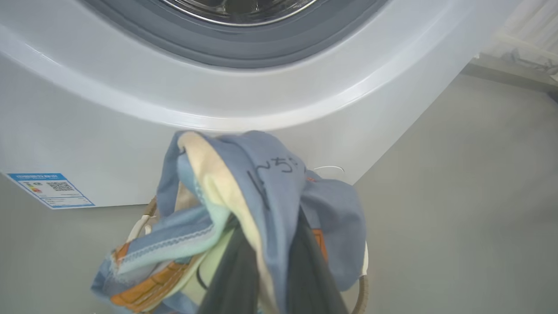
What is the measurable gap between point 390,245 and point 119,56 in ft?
1.88

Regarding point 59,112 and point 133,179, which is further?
point 133,179

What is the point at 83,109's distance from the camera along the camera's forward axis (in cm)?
21.0

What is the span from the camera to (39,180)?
0.28m

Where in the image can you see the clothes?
(269, 173)

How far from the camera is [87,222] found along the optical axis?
0.37 meters

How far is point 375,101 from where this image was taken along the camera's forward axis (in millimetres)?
288

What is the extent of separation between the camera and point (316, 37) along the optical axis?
220 millimetres

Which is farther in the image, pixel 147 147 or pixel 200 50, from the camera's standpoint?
pixel 147 147

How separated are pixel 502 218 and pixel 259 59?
0.84 m

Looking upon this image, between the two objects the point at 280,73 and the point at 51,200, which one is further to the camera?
the point at 51,200

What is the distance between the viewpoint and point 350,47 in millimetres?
236

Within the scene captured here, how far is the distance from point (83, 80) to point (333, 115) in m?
0.28

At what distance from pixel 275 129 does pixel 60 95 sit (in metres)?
0.23

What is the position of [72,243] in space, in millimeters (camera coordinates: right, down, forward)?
(-342, 144, 344)

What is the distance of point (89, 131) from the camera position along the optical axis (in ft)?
0.76

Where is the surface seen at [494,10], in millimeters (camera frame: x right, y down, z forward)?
(229, -156, 210)

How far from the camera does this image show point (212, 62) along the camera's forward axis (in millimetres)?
221
